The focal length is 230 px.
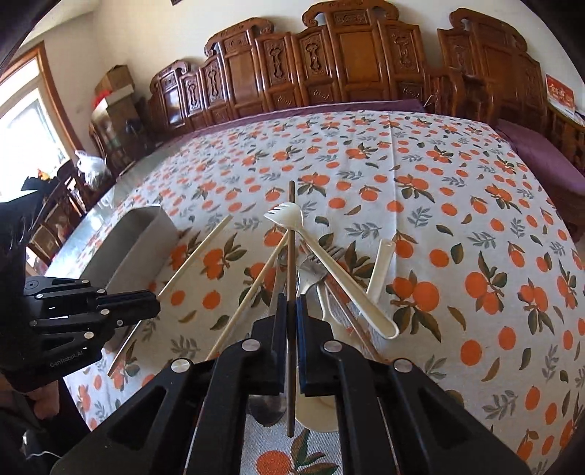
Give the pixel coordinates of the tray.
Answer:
(135, 249)

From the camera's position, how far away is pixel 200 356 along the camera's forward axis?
0.173 m

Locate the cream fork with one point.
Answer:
(329, 266)

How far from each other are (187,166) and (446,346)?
2.051 feet

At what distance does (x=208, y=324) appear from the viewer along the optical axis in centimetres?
19.5

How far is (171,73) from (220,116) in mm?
654

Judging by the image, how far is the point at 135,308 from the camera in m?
0.137

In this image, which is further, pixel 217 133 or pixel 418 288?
pixel 217 133

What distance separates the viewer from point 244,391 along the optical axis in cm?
6.1

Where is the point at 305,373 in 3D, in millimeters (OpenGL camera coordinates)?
(5, -44, -69)

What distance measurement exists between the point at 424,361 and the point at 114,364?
0.316 metres

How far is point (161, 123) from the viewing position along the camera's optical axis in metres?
1.525

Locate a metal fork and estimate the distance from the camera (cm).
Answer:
[310, 270], 18.8 cm

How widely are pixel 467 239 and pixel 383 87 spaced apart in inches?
43.08

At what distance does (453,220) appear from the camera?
201 millimetres

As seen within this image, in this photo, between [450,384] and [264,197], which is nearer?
[450,384]

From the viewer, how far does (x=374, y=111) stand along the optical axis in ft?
1.584

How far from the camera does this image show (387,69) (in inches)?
31.28

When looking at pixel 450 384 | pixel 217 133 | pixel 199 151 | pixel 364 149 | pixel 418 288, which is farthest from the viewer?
pixel 217 133

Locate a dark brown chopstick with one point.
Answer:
(291, 237)

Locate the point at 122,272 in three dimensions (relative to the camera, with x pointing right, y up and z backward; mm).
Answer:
(-198, -30, -208)
